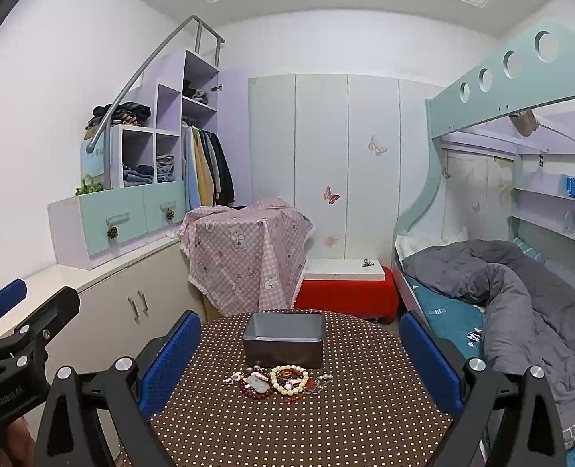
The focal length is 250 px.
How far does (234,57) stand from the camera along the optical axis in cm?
166.6

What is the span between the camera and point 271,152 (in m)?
1.80

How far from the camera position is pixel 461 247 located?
1.36 metres

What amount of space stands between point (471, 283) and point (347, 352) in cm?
97.1

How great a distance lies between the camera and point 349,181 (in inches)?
68.96

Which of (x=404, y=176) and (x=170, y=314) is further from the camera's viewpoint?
(x=404, y=176)

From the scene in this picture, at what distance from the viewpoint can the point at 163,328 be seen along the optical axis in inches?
40.20

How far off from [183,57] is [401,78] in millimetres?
1563

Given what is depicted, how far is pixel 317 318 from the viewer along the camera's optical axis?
45.7cm

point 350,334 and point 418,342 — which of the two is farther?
point 350,334

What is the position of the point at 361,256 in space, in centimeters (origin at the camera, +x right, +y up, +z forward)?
(57.5, -17.8, 185.7)

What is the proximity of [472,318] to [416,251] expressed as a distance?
733 millimetres

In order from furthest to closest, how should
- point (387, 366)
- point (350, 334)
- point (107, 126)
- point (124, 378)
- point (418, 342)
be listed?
point (107, 126), point (350, 334), point (387, 366), point (418, 342), point (124, 378)

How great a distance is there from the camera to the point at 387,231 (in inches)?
69.84

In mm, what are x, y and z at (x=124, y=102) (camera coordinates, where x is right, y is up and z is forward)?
(-944, 764, 1053)

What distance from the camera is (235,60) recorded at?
1672 millimetres

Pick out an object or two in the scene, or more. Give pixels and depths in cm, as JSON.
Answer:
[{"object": "dotted table", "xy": [300, 443], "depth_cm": 24.4}, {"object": "metal box", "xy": [283, 338], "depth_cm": 39.7}]

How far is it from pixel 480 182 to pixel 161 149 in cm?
230.2
